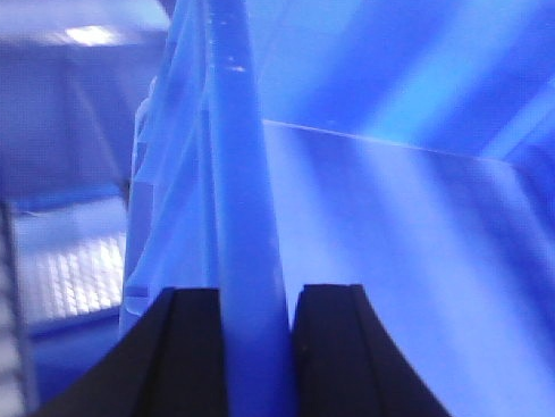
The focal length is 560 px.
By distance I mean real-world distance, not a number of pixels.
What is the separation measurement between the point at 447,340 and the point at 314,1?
8.29 inches

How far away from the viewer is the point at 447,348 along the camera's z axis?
341 millimetres

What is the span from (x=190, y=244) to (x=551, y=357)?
0.887 feet

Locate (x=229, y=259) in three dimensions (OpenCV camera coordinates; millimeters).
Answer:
(-10, 11, 121)

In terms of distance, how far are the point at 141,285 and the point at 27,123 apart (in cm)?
24.6

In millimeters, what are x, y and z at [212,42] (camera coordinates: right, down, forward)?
(-21, -53, 174)

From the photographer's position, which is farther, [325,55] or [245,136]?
[325,55]

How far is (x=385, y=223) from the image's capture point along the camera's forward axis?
371mm

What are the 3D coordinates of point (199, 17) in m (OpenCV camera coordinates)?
(-0.029, -0.071, 0.202)

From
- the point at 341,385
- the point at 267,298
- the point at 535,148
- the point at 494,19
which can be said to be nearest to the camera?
the point at 341,385

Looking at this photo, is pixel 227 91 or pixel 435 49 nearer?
pixel 227 91

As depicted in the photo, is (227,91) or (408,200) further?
(408,200)

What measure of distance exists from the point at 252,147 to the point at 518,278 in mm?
303

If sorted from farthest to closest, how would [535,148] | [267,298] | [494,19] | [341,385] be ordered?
1. [535,148]
2. [494,19]
3. [267,298]
4. [341,385]

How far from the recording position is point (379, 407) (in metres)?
0.08

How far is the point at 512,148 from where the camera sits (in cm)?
44.1

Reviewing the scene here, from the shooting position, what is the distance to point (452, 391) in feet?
1.07

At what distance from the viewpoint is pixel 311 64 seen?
1.123 feet

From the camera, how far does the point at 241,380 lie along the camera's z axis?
0.331 feet

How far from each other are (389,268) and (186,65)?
190 millimetres

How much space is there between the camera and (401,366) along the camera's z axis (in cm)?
8.6

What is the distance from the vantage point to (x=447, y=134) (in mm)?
417

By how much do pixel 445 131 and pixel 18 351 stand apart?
15.14 inches
